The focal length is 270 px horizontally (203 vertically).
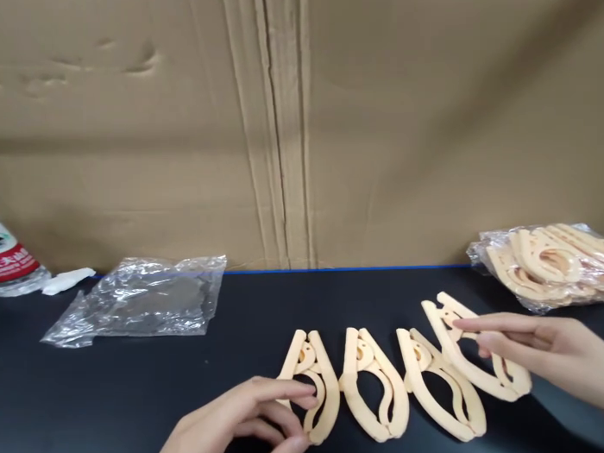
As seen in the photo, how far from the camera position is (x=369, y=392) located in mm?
232

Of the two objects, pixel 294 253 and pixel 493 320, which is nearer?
pixel 493 320

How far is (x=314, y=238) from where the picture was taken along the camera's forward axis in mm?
416

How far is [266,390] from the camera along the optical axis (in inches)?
6.53

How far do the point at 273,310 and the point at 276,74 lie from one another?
351mm

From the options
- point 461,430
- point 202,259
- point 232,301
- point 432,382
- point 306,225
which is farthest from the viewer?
point 202,259

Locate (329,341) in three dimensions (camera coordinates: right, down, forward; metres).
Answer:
(0.030, 0.171, 0.290)

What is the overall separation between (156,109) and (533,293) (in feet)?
1.787

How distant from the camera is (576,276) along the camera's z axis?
293 millimetres

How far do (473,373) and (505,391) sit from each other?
0.087 ft

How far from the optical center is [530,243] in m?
0.356

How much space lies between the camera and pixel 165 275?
41.9 cm

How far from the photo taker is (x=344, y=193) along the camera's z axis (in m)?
0.374

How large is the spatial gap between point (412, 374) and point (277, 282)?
0.241 metres

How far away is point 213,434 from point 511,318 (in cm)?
25.3

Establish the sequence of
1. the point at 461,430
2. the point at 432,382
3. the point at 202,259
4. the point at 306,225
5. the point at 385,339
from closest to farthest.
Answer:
the point at 461,430 → the point at 432,382 → the point at 385,339 → the point at 306,225 → the point at 202,259

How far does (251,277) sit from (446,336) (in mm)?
302

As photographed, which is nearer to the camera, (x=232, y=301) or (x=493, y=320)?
(x=493, y=320)

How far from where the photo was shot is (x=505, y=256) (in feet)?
1.252

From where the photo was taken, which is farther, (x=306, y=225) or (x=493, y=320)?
(x=306, y=225)

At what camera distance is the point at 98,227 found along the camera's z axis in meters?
0.434

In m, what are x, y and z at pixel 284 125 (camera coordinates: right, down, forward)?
(-0.019, -0.154, 0.341)

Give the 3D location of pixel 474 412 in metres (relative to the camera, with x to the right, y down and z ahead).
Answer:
(0.151, 0.215, 0.205)
